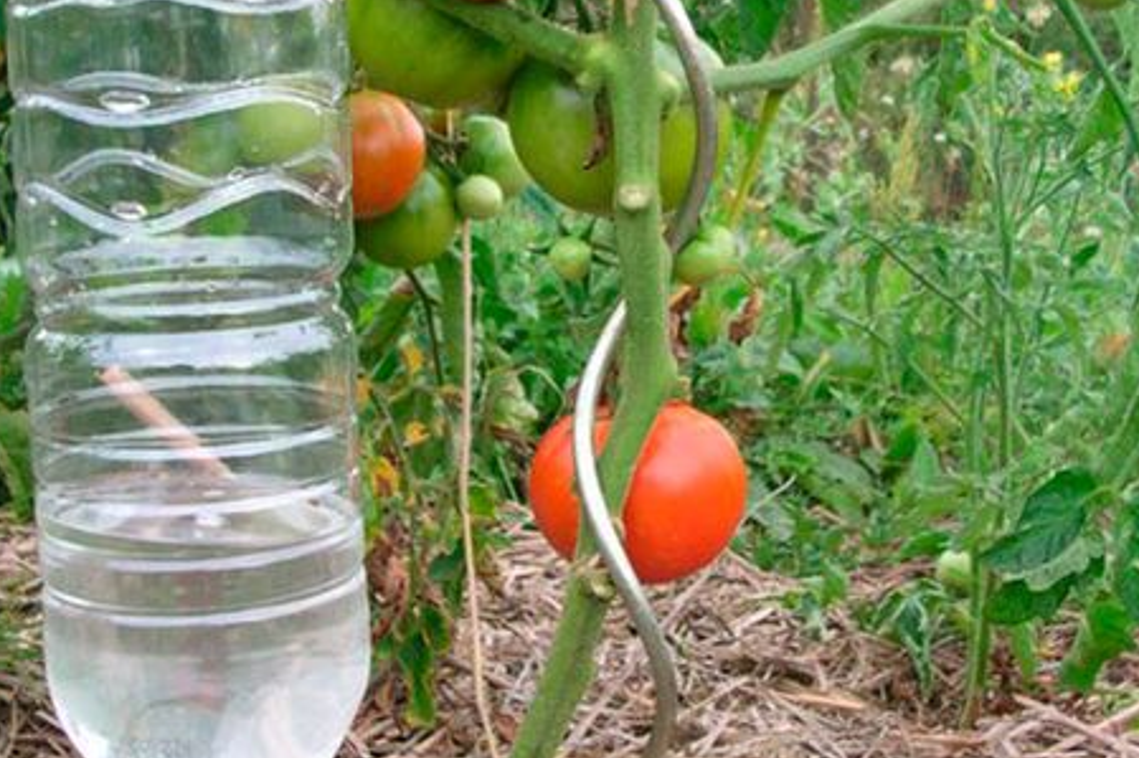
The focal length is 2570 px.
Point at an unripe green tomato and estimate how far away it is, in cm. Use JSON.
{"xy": [582, 138], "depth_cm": 73.1}
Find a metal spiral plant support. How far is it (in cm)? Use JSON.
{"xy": [587, 419], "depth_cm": 75.3}
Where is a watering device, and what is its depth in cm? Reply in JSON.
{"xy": [206, 358], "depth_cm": 85.0}
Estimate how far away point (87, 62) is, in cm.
84.1
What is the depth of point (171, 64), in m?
0.83
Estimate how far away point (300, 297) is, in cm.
85.5
